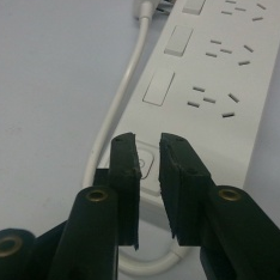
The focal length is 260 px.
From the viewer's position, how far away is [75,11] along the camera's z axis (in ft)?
0.84

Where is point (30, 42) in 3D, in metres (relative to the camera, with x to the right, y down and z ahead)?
(-0.105, -0.094, 0.243)

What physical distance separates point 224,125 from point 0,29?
0.24 metres

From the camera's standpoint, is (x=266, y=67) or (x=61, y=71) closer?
(x=266, y=67)

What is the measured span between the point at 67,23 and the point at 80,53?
0.04m

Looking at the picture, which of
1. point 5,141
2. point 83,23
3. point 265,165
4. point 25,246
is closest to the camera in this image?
point 25,246

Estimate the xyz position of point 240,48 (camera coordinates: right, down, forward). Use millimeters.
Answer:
(71, -65, 190)

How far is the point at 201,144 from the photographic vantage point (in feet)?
0.53

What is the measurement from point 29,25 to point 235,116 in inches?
8.44

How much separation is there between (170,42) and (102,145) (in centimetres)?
9.2

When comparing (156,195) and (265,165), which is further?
(265,165)

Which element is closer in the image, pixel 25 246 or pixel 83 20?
pixel 25 246

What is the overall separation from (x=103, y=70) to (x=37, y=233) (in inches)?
5.48

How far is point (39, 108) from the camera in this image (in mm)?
211

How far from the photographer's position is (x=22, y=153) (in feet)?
0.64

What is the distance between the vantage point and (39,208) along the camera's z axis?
178 mm

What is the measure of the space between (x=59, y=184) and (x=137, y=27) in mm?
158

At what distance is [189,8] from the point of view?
0.682ft

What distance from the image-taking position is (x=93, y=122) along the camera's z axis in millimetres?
203

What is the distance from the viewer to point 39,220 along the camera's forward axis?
174 mm

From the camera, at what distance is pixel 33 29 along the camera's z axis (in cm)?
24.9

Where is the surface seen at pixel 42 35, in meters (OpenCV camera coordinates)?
(-0.094, -0.101, 0.245)

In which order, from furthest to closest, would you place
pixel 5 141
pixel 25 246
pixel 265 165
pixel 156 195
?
pixel 5 141 → pixel 265 165 → pixel 156 195 → pixel 25 246
